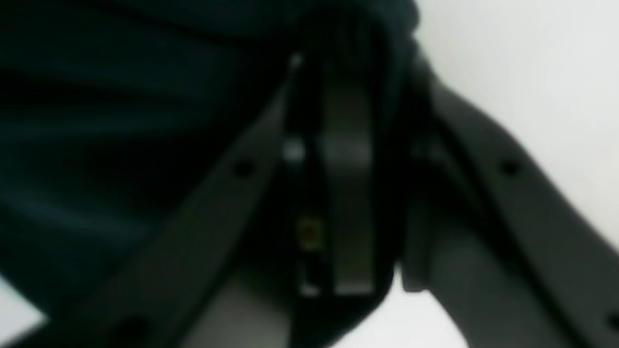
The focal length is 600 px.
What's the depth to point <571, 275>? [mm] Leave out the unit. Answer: 63
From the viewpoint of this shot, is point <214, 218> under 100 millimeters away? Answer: Yes
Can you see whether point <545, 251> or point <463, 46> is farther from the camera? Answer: point <463, 46>
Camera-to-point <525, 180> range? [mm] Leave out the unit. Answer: 80
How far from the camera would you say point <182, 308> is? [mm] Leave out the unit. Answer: 64
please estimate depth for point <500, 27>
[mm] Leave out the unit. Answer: 481
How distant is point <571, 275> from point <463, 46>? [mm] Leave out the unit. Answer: 473
